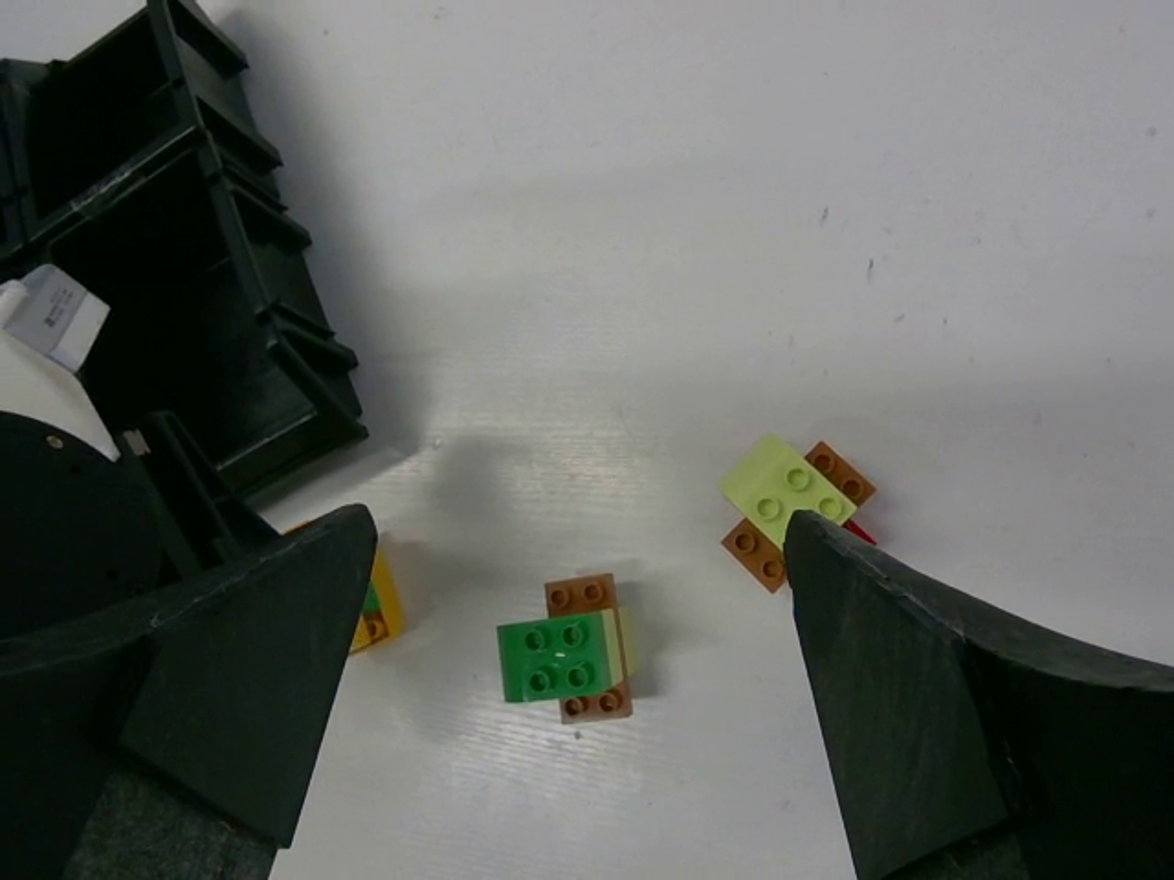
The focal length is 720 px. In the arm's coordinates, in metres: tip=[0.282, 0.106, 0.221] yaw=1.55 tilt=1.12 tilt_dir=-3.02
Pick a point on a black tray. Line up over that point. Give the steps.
Black tray: at (186, 241)
Spot straight below the gripper: (719, 567)
Error right in the picture ≈ -0.309 m
Error up in the picture ≈ 0.197 m
Picture right, in the arm's axes = (cos(yaw), sin(yaw)) = (cos(1.55), sin(1.55)) = (0.021, 1.000)
Picture up, in the arm's axes = (-sin(yaw), cos(yaw)) = (-1.000, 0.021)
Move = error right × picture right + error up × picture up = -0.309 × (0.021, 1.000) + 0.197 × (-1.000, 0.021) = (-0.203, -0.305) m
New position = tip + move = (0.282, 0.106) + (-0.203, -0.305) = (0.079, -0.199) m
Distance to move = √((-0.203)² + (-0.305)²) = 0.366 m
Lined up before the move (within 0.02 m)? 0.366 ≥ 0.02, so no
